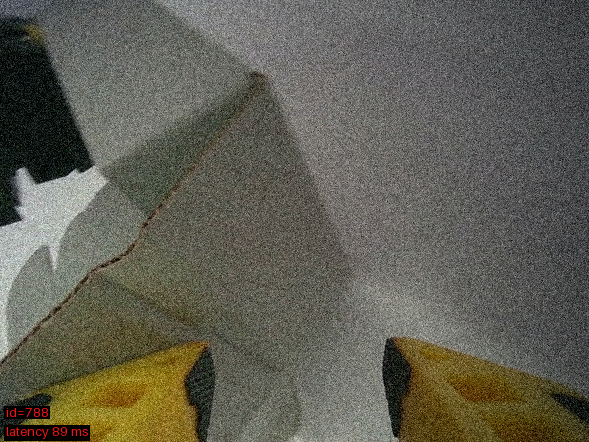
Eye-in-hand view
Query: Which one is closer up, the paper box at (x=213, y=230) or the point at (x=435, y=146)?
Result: paper box at (x=213, y=230)
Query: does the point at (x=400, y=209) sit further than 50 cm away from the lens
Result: Nope
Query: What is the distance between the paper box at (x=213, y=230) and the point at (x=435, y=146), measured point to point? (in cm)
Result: 16
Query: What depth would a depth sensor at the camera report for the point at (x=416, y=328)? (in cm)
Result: 18
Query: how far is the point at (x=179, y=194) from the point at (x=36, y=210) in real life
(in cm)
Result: 40
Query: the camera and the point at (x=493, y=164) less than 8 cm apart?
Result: Nope
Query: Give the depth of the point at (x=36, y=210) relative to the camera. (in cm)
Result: 38
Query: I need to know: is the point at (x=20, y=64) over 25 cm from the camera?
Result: Nope
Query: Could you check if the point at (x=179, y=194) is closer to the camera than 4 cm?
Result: Nope
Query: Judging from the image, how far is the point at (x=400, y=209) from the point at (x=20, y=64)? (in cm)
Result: 19
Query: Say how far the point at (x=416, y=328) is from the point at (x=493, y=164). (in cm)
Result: 10
